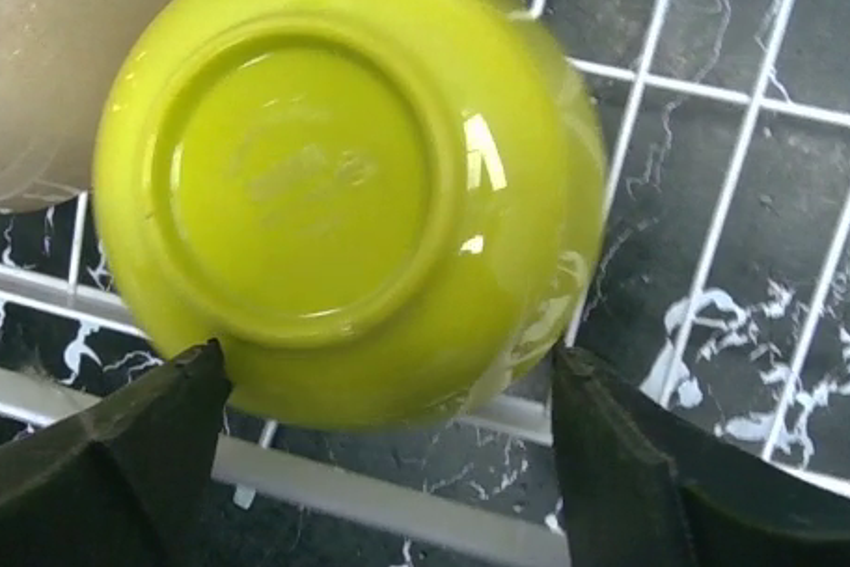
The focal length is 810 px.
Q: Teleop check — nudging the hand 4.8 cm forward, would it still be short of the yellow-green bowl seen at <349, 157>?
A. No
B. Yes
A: A
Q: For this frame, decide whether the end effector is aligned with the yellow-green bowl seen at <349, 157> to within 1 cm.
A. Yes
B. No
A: B
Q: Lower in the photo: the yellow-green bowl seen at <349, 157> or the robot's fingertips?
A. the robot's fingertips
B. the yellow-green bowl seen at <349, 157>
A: A
